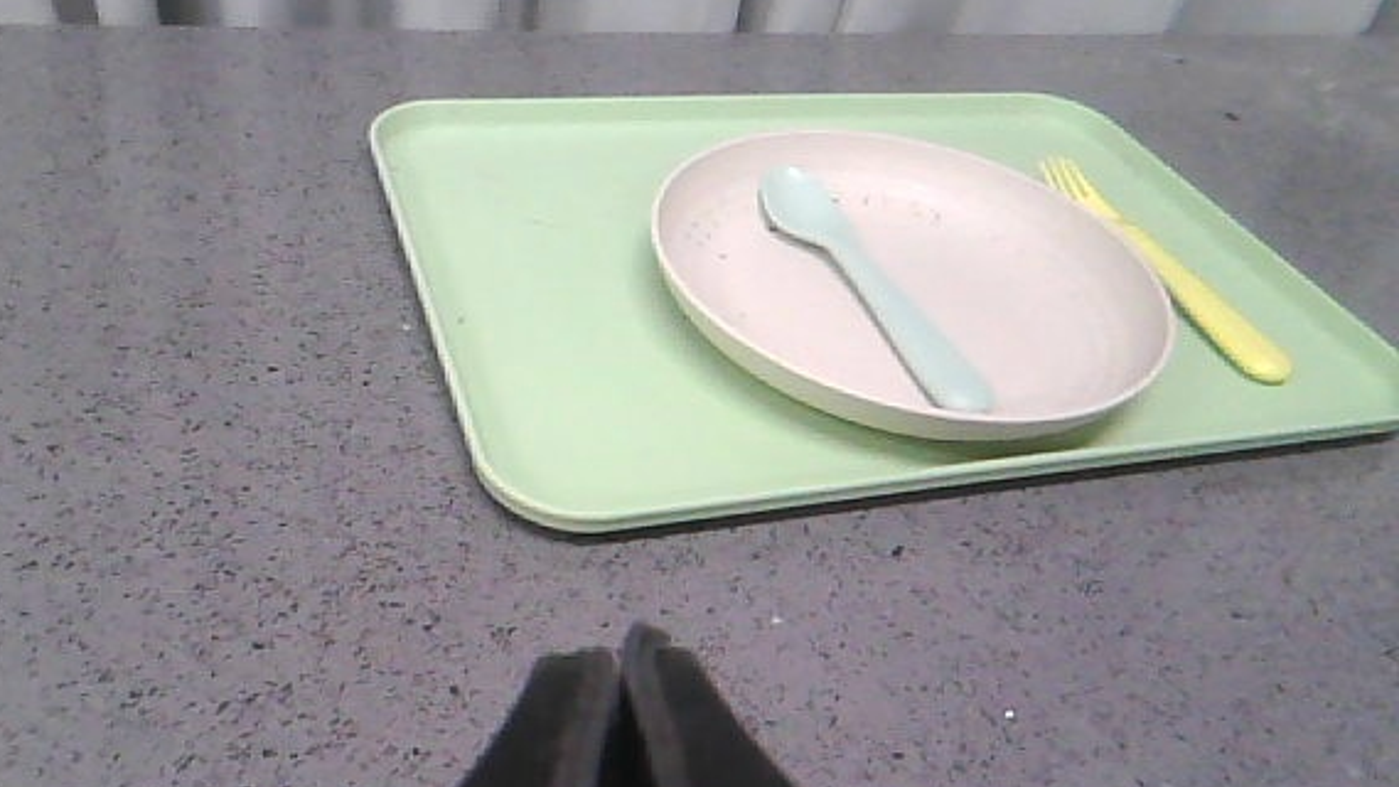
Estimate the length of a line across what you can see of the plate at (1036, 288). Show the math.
Real span ≈ 19.3 cm
Edge pixels: (652, 213), (1167, 360)
Span in pixels = √((1167 - 652)² + (360 - 213)²) = 536 px
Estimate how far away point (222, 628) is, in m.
0.324
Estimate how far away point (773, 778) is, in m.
0.092
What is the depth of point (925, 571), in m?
0.375
